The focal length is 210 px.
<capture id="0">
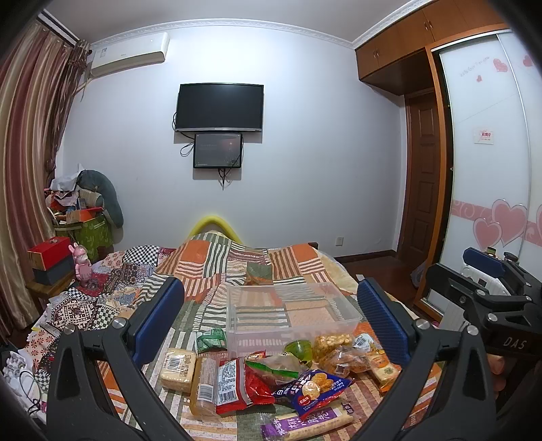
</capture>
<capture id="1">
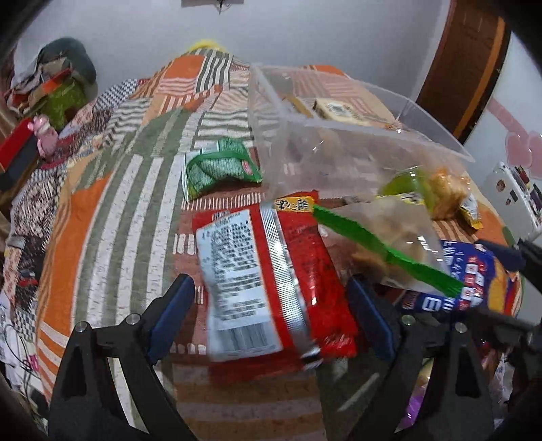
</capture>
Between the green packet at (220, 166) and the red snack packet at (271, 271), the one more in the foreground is the red snack packet.
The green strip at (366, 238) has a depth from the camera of 9.1 cm.
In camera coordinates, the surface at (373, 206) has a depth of 9.8 cm.
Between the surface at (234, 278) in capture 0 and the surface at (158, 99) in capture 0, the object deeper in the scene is the surface at (158, 99) in capture 0.
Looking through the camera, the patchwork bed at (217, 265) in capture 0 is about 81.9 cm away.
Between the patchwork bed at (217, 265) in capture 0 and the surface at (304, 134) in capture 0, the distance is 145.1 cm.
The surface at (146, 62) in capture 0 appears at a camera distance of 125.0 cm.
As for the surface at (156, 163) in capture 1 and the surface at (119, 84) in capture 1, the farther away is the surface at (119, 84) in capture 1.
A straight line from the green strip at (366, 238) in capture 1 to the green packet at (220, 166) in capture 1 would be 12.4 cm long.
